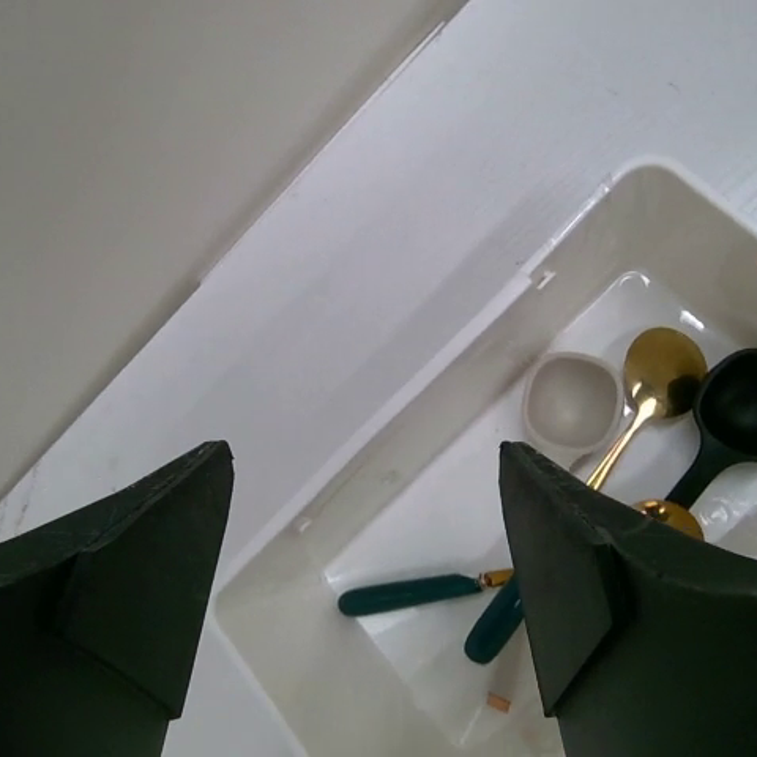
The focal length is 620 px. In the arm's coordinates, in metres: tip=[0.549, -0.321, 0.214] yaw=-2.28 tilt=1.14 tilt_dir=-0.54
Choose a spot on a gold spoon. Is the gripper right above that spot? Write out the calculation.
Gold spoon: pixel (666, 363)
Where the gripper would land: (504, 490)
Error right in the picture ~ 0.081 m
Error up in the picture ~ 0.054 m
Picture right, in the arm's axes = (cos(yaw), sin(yaw)) = (cos(-2.28), sin(-2.28)) = (-0.651, -0.759)
Picture up, in the arm's axes = (-sin(yaw), cos(yaw)) = (0.759, -0.651)
Move = error right * picture right + error up * picture up = 0.081 * (-0.651, -0.759) + 0.054 * (0.759, -0.651) = (-0.012, -0.097) m
New position = tip + move = (0.549, -0.321) + (-0.012, -0.097) = (0.537, -0.418) m
Distance to move = sqrt((-0.012)**2 + (-0.097)**2) = 0.098 m
Lined up (within 0.02 m)? 0.098 >= 0.02, so no
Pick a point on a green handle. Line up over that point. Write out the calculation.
Green handle: pixel (399, 595)
Where the gripper would land: (504, 490)
Error right in the picture ~ -0.054 m
Error up in the picture ~ -0.052 m
Picture right, in the arm's axes = (cos(yaw), sin(yaw)) = (cos(-2.28), sin(-2.28)) = (-0.651, -0.759)
Picture up, in the arm's axes = (-sin(yaw), cos(yaw)) = (0.759, -0.651)
Move = error right * picture right + error up * picture up = -0.054 * (-0.651, -0.759) + (-0.052) * (0.759, -0.651) = (-0.004, 0.075) m
New position = tip + move = (0.549, -0.321) + (-0.004, 0.075) = (0.545, -0.246) m
Distance to move = sqrt((-0.004)**2 + 0.075**2) = 0.075 m
Lined up before moving (within 0.02 m)? 0.075 >= 0.02, so no
